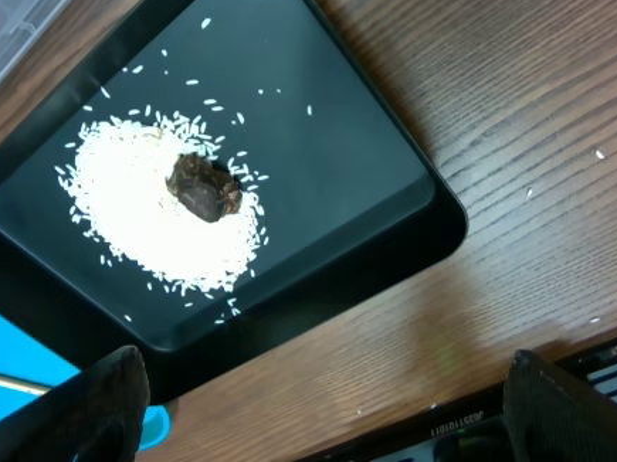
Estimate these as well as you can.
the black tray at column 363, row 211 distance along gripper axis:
18.4 centimeters.
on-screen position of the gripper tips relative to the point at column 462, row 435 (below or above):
Above.
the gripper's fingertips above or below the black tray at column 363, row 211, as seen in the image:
Below.
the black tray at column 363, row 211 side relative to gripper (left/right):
Right.
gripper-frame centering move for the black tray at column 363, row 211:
Right by 2.3 centimeters / down by 5.0 centimeters.
